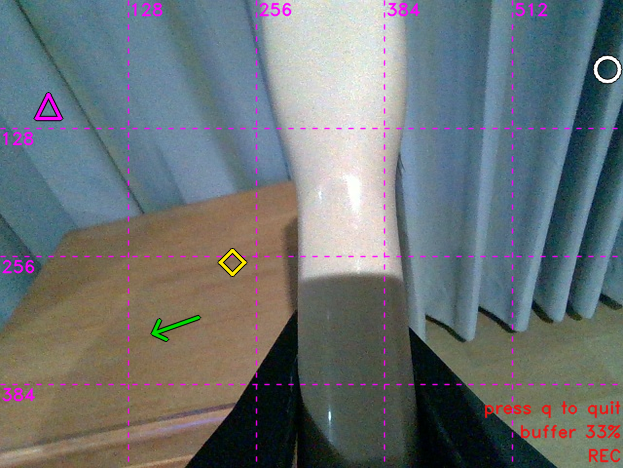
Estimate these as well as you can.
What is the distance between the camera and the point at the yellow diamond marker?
566 millimetres
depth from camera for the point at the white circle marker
580 millimetres
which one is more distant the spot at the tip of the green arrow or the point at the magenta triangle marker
the point at the magenta triangle marker
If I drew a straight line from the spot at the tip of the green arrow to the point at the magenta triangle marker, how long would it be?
387 millimetres
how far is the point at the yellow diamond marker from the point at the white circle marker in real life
633 millimetres
